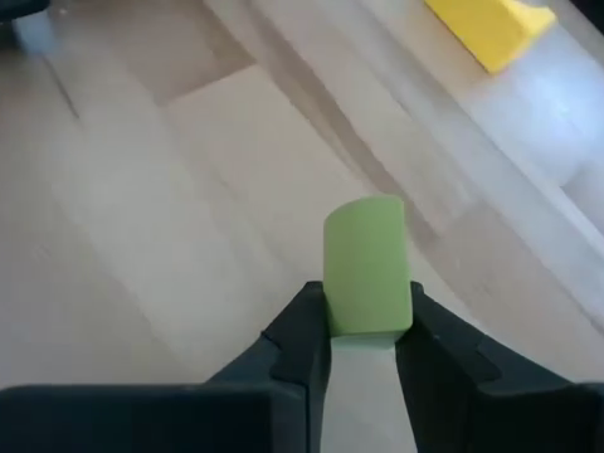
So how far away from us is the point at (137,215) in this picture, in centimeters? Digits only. 13.4
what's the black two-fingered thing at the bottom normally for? Gripping and holding objects
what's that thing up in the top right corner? It's a yellow, angular, block-like object, partly cut off by the edge of the photo.
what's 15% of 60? 9
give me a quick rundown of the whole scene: A black two-fingered gripper is holding a green block over a pale wood-look surface with plank-like seams. A yellow angular object is partly visible at the top right, and part of a dark object shows at the top left. The image is a bit blurry.
